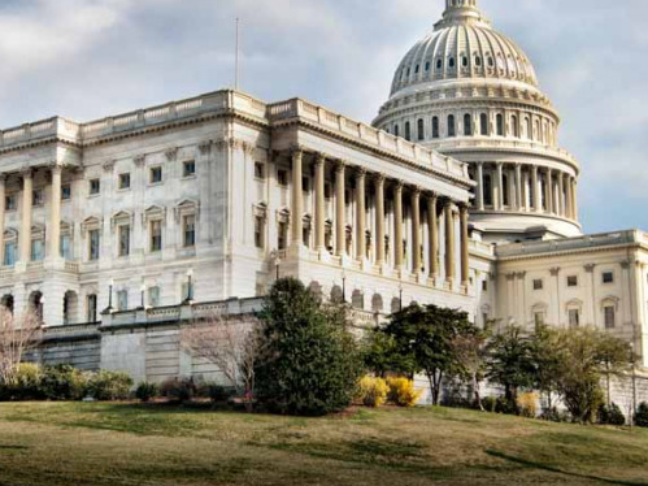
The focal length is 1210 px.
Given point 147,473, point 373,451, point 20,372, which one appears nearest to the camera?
point 147,473

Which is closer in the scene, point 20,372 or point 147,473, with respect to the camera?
point 147,473

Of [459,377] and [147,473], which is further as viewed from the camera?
[459,377]

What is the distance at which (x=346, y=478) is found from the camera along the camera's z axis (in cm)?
3795

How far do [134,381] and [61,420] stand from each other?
16.1 meters

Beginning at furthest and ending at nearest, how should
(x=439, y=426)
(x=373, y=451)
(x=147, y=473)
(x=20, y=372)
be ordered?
1. (x=20, y=372)
2. (x=439, y=426)
3. (x=373, y=451)
4. (x=147, y=473)

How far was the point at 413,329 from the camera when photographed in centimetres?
6816

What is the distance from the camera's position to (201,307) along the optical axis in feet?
220

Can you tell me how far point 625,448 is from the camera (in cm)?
5477

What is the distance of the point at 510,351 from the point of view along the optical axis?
73.5m

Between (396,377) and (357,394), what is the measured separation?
5728 mm

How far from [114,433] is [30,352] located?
30.6 meters

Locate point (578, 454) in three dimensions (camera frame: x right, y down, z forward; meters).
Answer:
(10.72, 8.89, 51.73)

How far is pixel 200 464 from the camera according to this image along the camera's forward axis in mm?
38840

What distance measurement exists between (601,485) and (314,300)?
20880 mm

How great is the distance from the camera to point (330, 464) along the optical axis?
41.7 meters

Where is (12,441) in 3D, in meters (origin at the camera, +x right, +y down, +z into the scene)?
(-11.15, 7.09, 43.44)

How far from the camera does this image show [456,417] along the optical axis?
2378 inches

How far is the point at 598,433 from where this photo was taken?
2386 inches

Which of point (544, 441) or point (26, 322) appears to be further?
point (26, 322)

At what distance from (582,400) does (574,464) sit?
89.2 ft

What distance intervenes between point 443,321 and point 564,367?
8792 mm

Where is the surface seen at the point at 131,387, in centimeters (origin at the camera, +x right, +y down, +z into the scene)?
(-1042, 786, 6588)
